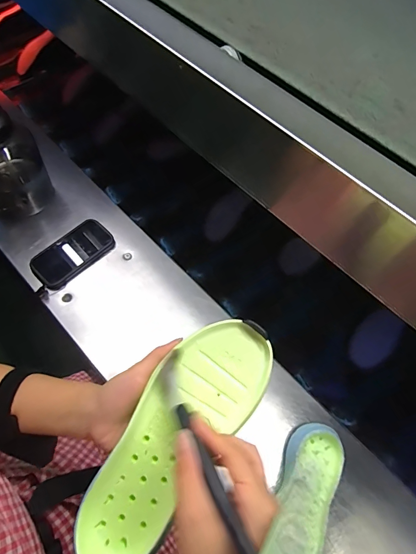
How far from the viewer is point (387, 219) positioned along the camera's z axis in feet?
1.344

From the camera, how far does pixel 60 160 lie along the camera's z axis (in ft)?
2.859

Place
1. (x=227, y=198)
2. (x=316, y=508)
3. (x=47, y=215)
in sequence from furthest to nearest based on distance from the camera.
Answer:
(x=227, y=198) → (x=47, y=215) → (x=316, y=508)

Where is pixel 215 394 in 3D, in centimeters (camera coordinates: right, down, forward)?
(0.6, 11.0, 34.0)

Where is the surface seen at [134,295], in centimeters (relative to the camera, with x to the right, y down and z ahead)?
(-14.1, 3.6, 67.9)

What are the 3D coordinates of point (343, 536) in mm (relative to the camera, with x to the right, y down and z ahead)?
(192, 374, 537)

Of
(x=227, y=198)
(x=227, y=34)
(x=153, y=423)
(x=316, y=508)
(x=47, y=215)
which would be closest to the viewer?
(x=153, y=423)

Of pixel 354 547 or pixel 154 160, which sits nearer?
pixel 354 547

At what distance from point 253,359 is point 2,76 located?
3.879ft

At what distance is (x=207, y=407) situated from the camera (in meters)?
0.338

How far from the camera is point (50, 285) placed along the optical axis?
25.94 inches

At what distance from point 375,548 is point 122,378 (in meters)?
0.474

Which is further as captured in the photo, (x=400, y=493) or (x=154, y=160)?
(x=154, y=160)

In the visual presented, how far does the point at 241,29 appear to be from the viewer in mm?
379

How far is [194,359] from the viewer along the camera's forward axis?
0.345 m

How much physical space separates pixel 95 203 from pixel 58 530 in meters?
0.574

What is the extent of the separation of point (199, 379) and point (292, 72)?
0.309 metres

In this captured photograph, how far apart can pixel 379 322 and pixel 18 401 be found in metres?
0.618

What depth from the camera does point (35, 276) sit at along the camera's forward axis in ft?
2.204

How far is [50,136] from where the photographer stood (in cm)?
93.6

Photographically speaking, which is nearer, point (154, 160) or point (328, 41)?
point (328, 41)

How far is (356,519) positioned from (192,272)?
1.615 feet

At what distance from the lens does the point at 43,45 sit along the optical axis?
101.1 centimetres
